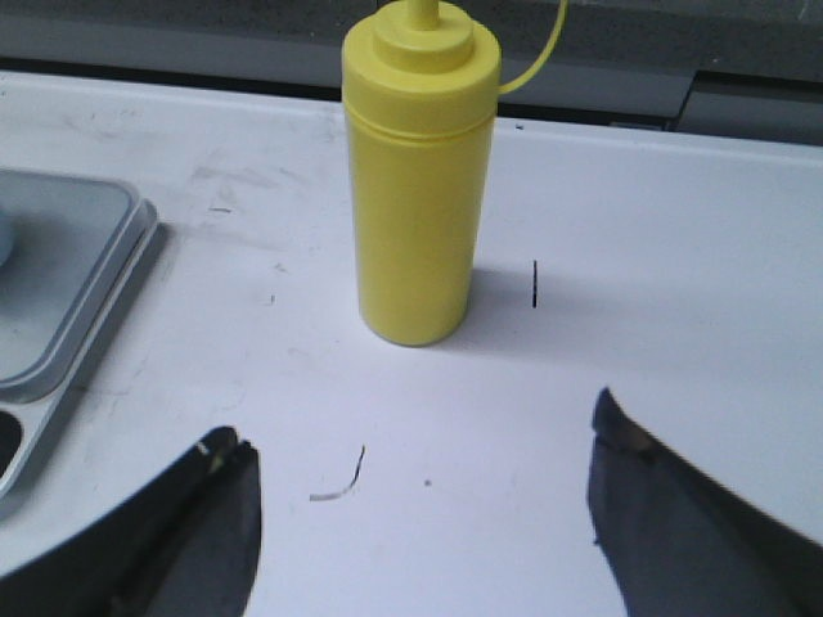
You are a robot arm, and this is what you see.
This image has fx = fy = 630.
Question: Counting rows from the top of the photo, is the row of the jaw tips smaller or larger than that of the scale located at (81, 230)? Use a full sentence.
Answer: The row number is larger for the jaw tips.

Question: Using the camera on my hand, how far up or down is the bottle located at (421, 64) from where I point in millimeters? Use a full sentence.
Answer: Looking through the wrist camera, the vertical separation between the gripper's forward line and the bottle located at (421, 64) is 68 millimetres up.

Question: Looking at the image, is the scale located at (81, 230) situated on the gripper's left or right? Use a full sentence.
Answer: With the gripper as reference, the scale located at (81, 230) sits to the left.

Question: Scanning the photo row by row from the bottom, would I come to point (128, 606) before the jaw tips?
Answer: Yes.

